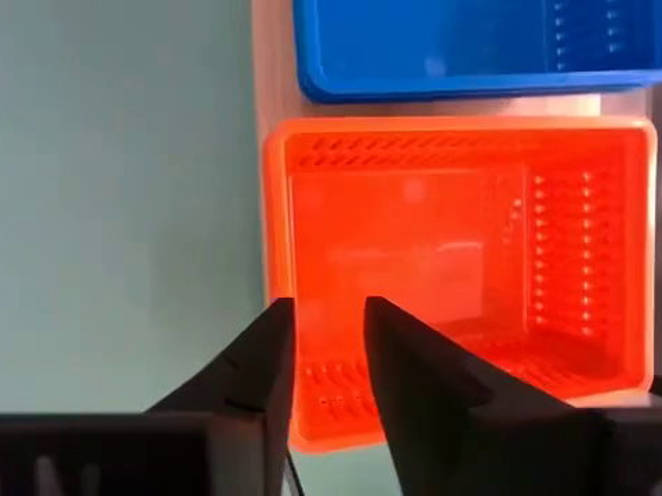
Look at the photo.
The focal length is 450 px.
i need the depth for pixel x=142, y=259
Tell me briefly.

The z-distance from the camera to pixel x=142, y=259 is 23.7 cm.

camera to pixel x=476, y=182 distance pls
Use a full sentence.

As far as I can tell, pixel x=476, y=182 is 23.8 cm from the camera.

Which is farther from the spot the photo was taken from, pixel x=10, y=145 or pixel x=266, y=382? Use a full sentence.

Between pixel x=10, y=145 and pixel x=266, y=382, the greater distance from the camera belongs to pixel x=10, y=145.

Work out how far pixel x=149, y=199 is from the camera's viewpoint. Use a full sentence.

Relative to the camera, pixel x=149, y=199 sits at a depth of 23.6 cm.

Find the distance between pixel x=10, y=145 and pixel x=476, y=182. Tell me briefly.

Pixel x=10, y=145 and pixel x=476, y=182 are 23.7 cm apart.

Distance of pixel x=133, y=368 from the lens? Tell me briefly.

The camera sees pixel x=133, y=368 at a depth of 23.9 cm.

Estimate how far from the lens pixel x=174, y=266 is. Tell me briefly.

Measured from the camera, pixel x=174, y=266 is 24.2 cm away.

